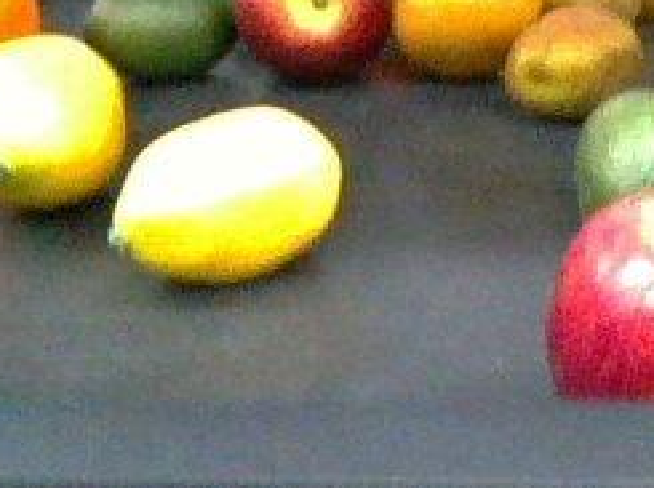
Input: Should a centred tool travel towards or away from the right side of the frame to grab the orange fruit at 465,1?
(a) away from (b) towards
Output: (b) towards
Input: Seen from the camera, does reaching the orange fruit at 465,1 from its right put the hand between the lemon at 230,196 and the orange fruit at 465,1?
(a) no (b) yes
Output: (a) no
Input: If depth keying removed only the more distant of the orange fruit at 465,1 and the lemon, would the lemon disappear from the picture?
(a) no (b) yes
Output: (a) no
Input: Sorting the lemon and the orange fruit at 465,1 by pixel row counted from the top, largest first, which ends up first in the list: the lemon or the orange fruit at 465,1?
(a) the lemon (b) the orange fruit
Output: (a) the lemon
